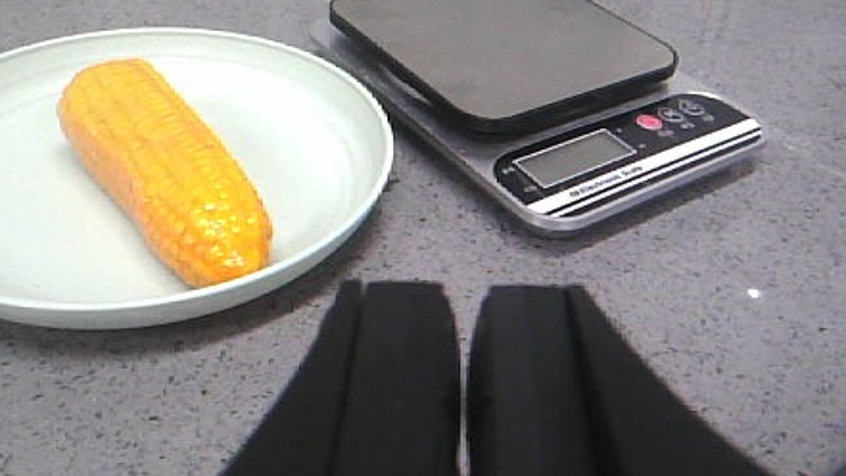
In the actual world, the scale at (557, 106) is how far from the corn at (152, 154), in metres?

0.174 metres

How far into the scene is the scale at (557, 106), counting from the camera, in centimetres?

42.3 centimetres

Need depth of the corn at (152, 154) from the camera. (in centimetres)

35.2 centimetres

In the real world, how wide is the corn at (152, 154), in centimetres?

4.3 centimetres

